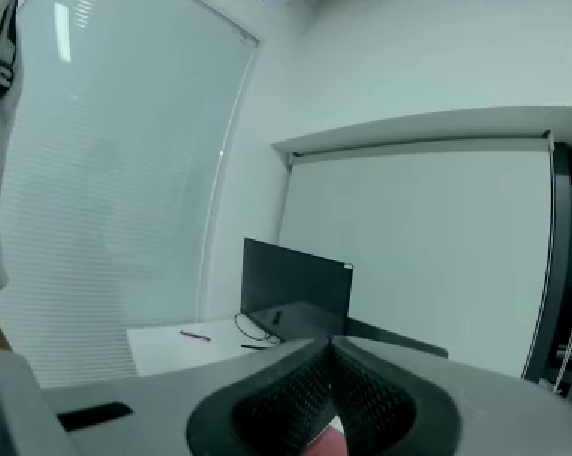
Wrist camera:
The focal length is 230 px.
Q: Please give distance of the point at (264, 123) from the point at (467, 256).
(A) 75.3 cm
(B) 219.2 cm
(C) 374.0 cm
(D) 128.5 cm
A: D
Q: Please give distance of the point at (348, 383) from the point at (458, 183).
(A) 60.9 cm
(B) 203.7 cm
(C) 136.2 cm
(D) 91.1 cm
A: D
Q: Please give distance of the point at (358, 256) from the point at (429, 216).
(A) 18.3 cm
(B) 9.2 cm
(C) 36.2 cm
A: C
